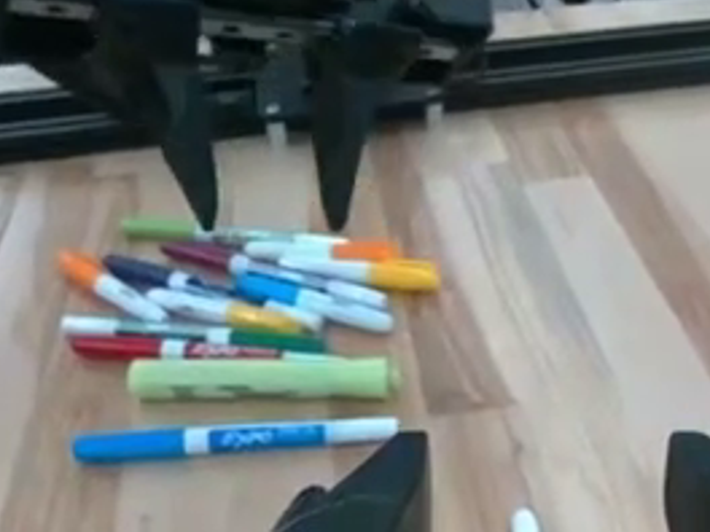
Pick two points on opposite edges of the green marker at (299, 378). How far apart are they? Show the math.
Real size ~ 12.1 cm
Endpoints: (127, 378), (396, 378)
Size in the image = 396 - 127 = 269 px
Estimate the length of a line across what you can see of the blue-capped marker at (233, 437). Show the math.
Real size ~ 13.6 cm
Endpoints: (73, 451), (397, 424)
Size in the image = sqrt((397 - 73)**2 + (451 - 424)**2) = 325 px
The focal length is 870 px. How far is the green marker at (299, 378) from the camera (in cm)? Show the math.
Depth = focal length * real size / size in the image = 870 * 12.1 / 269 = 39.1 cm
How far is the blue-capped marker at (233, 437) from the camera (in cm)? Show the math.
Depth = focal length * real size / size in the image = 870 * 13.6 / 325 = 36.4 cm
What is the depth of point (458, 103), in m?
0.614
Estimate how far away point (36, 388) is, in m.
0.407
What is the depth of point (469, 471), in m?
0.363
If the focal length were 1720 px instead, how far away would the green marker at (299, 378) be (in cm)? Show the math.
Depth = focal length * real size / size in the image = 1720 * 12.1 / 269 = 77.4 cm
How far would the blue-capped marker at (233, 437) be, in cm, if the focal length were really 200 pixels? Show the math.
Depth = focal length * real size / size in the image = 200 * 13.6 / 325 = 8.4 cm
